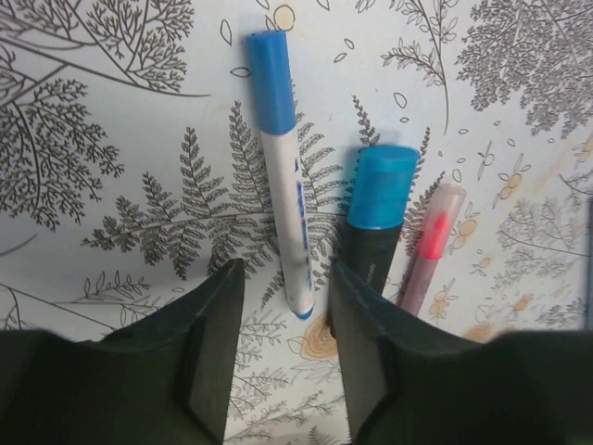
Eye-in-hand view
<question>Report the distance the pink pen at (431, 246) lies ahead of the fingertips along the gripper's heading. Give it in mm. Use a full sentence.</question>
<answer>Ignoring sideways offset, the pink pen at (431, 246) is ahead of the fingertips along the approach axis by 32 mm.</answer>
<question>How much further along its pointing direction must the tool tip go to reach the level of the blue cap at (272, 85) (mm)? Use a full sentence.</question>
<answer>For the fingertips to be even with the blue cap at (272, 85), the arm must advance 25 mm.</answer>
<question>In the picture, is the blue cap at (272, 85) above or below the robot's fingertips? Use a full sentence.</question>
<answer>In the picture, the blue cap at (272, 85) is above the robot's fingertips.</answer>
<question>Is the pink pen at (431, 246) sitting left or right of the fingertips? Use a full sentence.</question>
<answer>The pink pen at (431, 246) lies to the gripper's right.</answer>
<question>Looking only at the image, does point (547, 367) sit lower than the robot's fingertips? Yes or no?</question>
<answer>Yes.</answer>
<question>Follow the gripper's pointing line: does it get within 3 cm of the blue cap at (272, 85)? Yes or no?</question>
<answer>no</answer>
